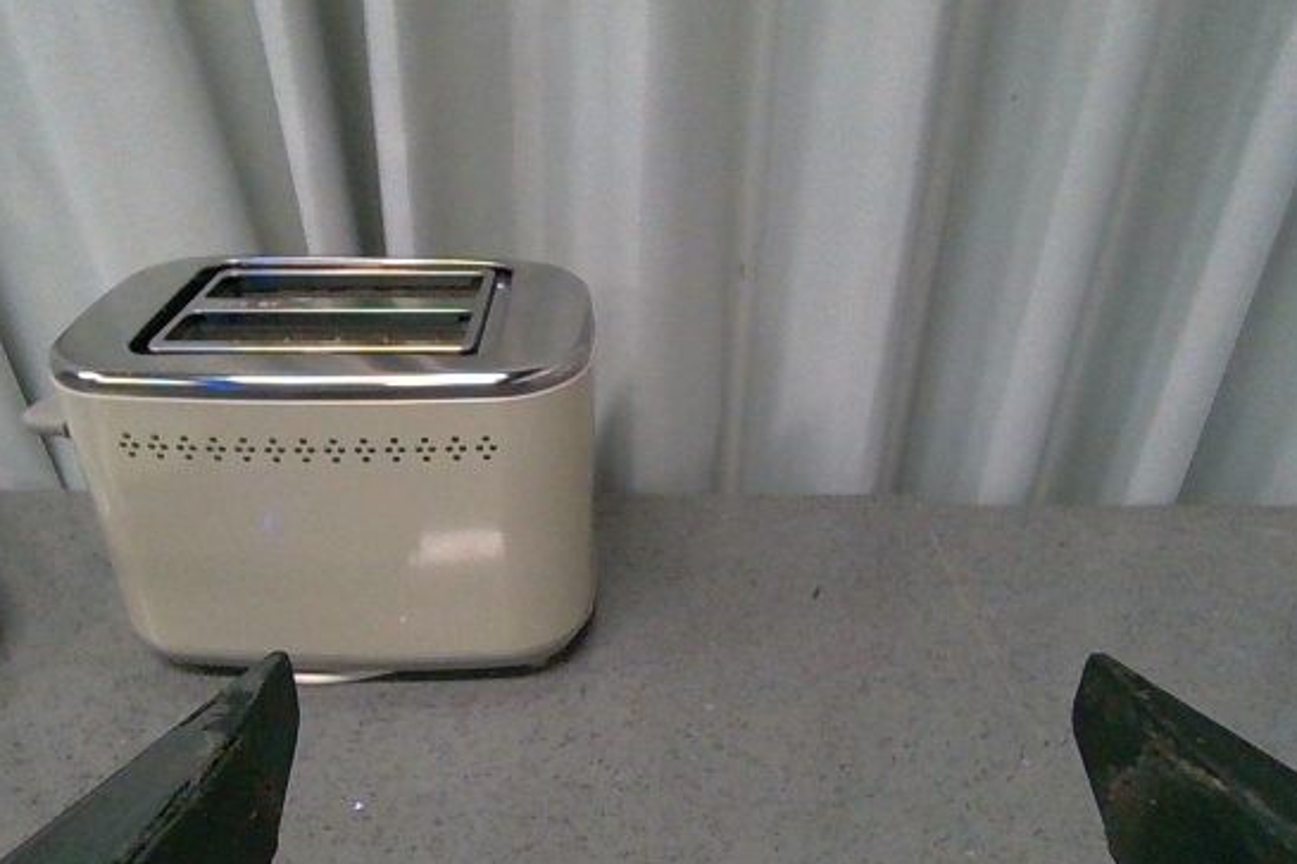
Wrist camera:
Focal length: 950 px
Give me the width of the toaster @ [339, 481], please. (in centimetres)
23.5 centimetres
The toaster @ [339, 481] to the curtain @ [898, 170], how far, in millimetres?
355 millimetres
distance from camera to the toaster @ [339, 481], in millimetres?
424 millimetres
